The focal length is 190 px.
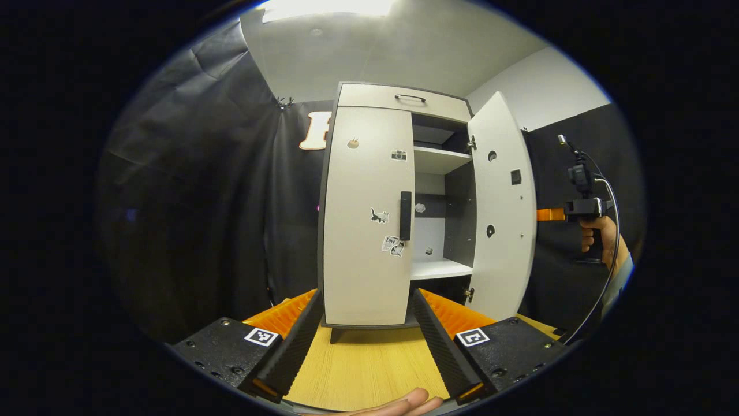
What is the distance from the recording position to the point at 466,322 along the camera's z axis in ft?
0.265

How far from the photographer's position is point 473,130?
51.7cm

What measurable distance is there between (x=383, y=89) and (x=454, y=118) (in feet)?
0.937

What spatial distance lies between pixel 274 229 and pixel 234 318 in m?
0.583

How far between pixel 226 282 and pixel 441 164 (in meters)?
1.030

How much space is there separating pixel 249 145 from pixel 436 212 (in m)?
0.956

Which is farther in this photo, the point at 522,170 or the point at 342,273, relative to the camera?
the point at 342,273

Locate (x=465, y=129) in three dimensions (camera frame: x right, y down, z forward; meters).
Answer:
(0.369, -0.359, 0.577)

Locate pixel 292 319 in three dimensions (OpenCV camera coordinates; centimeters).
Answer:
(-4.9, 7.9, 9.2)

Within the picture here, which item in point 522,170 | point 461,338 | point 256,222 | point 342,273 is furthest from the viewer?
point 256,222

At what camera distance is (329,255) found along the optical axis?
48.8 centimetres

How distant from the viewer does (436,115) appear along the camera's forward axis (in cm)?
54.6

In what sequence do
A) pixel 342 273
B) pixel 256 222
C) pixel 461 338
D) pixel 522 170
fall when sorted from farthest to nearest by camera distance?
pixel 256 222 → pixel 342 273 → pixel 522 170 → pixel 461 338

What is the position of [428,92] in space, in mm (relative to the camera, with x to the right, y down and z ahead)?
(229, -521, 551)

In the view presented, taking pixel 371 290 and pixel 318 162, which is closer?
pixel 371 290

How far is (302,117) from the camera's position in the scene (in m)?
0.946

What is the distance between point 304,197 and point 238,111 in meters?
0.601

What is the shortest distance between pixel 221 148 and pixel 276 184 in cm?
44.8

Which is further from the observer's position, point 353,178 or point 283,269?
point 283,269

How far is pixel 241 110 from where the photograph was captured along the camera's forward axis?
52.0 centimetres

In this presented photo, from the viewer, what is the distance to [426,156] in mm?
615

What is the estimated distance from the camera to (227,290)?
52.0 centimetres

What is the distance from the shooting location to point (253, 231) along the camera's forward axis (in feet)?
2.590
